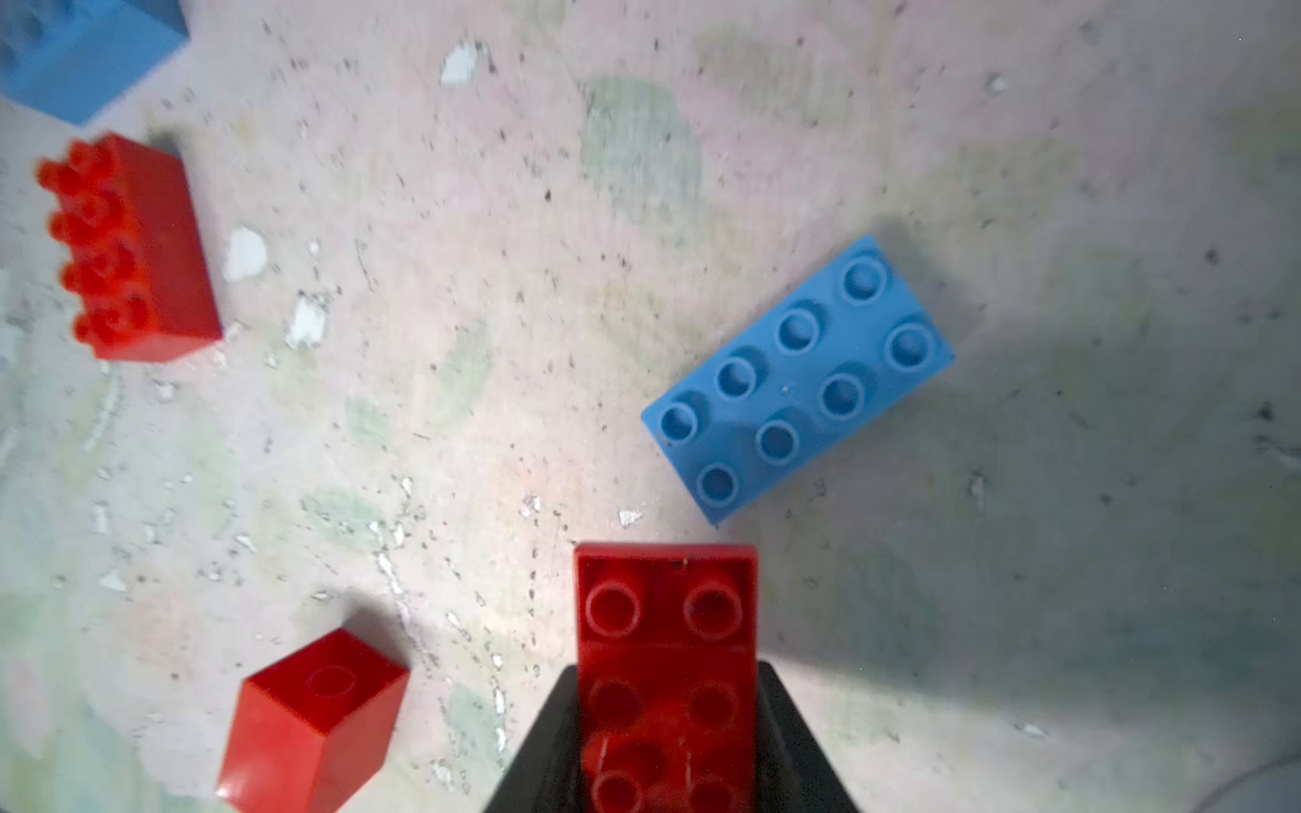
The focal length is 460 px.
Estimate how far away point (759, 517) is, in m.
0.125
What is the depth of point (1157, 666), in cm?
10.6
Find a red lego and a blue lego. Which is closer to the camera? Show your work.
Red lego: pixel (665, 619), depth: about 7.5 cm
Blue lego: pixel (800, 381), depth: about 10.3 cm
Depths: 7.5 < 10.3
Closer: red lego
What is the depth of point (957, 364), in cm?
11.2
